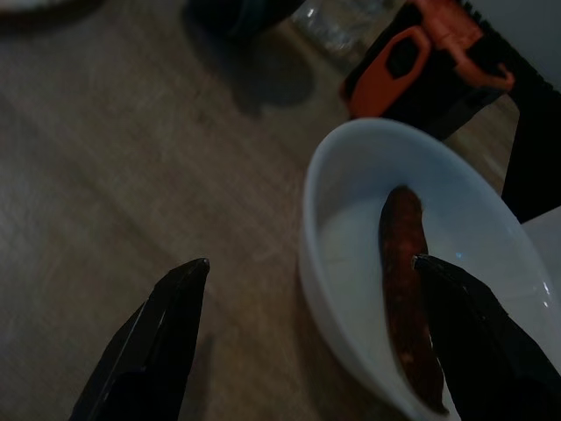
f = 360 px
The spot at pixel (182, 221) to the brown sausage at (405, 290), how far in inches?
4.5
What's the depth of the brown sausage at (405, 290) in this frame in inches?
6.9
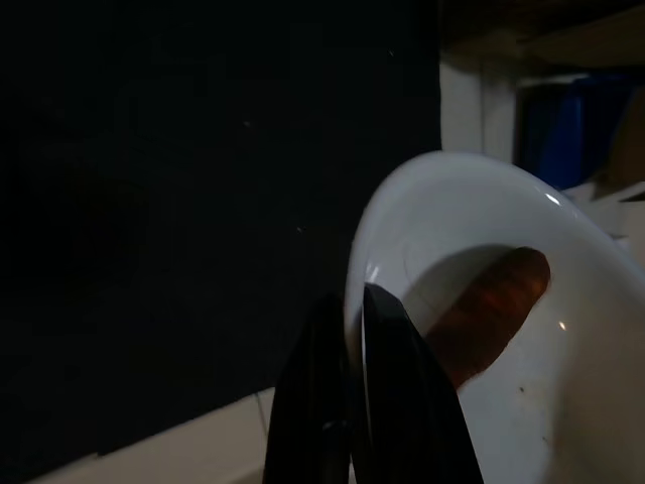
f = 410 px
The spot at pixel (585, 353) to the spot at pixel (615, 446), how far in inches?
1.3
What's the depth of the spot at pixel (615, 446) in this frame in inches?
5.8
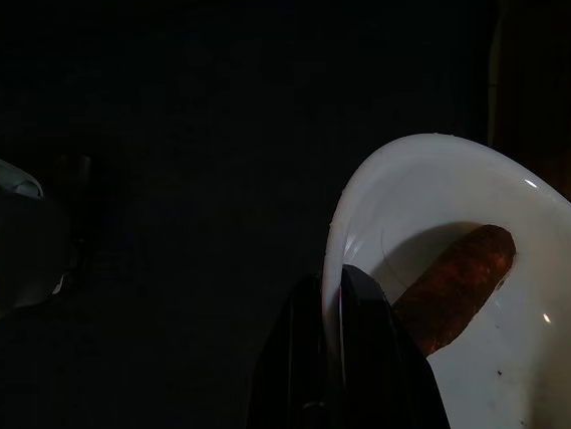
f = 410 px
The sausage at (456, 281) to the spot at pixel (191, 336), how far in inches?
21.0
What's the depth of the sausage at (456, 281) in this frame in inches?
5.4
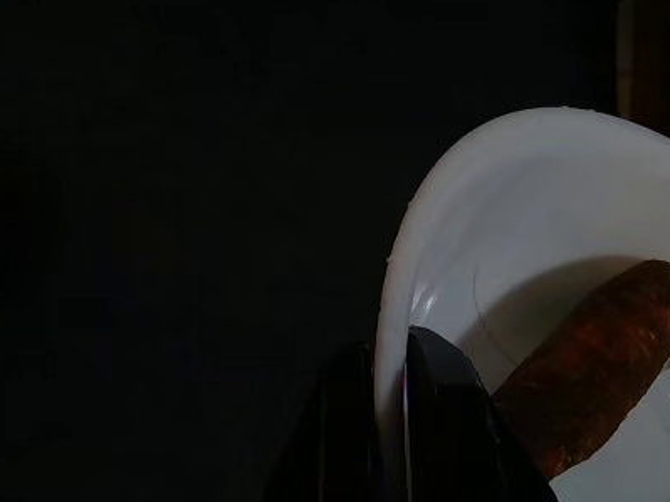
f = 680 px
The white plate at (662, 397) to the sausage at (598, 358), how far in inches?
1.7
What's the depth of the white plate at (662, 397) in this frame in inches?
6.7
